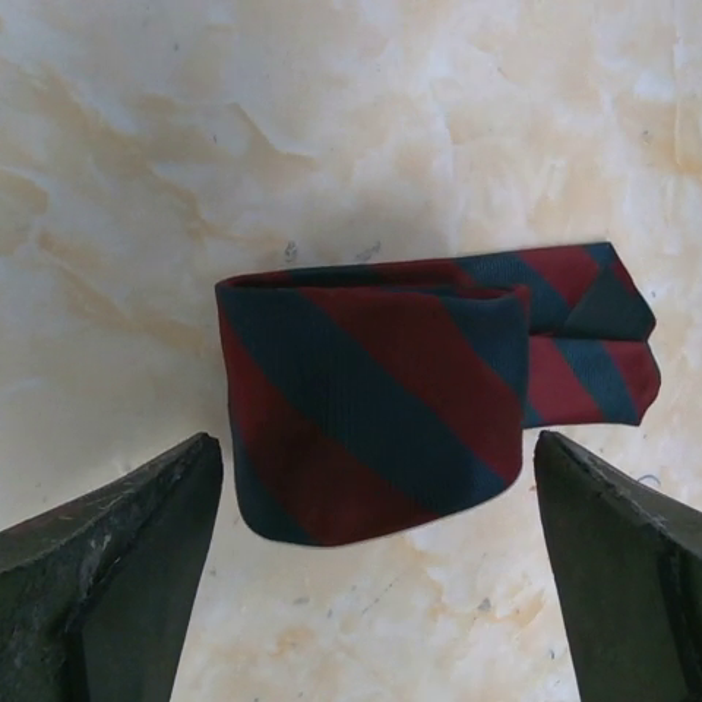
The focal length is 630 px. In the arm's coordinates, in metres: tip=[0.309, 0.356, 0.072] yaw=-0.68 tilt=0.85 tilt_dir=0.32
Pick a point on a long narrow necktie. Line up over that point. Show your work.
Long narrow necktie: pixel (398, 361)
Spot straight below the gripper: (375, 442)
Error right in the picture ≈ 0.002 m
Error up in the picture ≈ 0.020 m
Picture right, in the arm's axes = (cos(yaw), sin(yaw)) = (cos(-0.68), sin(-0.68)) = (0.778, -0.629)
Picture up, in the arm's axes = (-sin(yaw), cos(yaw)) = (0.629, 0.778)
Move = error right × picture right + error up × picture up = 0.002 × (0.778, -0.629) + 0.020 × (0.629, 0.778) = (0.014, 0.014) m
Goal = tip + move = (0.309, 0.356) + (0.014, 0.014) = (0.323, 0.370) m
Distance to move = √(0.014² + 0.014²) = 0.01980 m
Lined up before moving (within 0.02 m)? 0.01980 < 0.02, so yes
